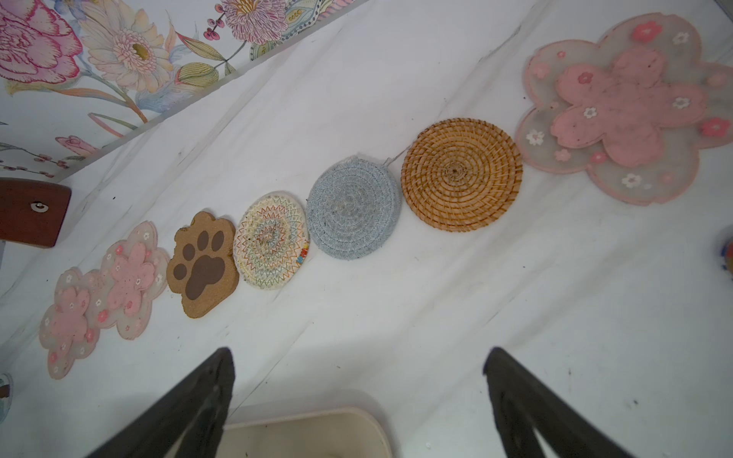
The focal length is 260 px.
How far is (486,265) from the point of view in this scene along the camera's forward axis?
224 millimetres

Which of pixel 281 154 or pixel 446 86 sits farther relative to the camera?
pixel 281 154

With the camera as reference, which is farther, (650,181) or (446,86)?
(446,86)

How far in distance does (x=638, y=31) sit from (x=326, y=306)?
364 millimetres

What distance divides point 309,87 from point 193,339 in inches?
13.17

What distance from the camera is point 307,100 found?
33.5cm

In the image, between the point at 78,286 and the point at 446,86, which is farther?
the point at 78,286

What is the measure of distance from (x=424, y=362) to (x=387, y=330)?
0.040 metres

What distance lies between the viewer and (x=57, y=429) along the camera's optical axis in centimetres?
36.7

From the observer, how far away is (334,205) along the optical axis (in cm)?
28.3

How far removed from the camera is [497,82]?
0.834 ft

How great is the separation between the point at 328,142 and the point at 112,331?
40.2 centimetres

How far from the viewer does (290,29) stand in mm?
393

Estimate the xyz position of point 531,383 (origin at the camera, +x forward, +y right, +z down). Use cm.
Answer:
(7.3, 5.0, 4.5)

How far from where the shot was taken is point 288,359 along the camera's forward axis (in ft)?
0.886

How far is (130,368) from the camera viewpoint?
344 millimetres

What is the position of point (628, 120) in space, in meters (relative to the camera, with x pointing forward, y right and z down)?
(0.209, 0.222, -0.073)

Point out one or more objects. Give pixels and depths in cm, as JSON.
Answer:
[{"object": "rattan", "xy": [461, 174], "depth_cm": 24.3}]
